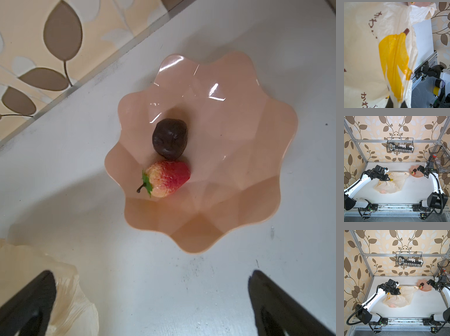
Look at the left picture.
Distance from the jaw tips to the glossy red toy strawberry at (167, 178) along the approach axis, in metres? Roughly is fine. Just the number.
0.18
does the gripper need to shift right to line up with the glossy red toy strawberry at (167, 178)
yes
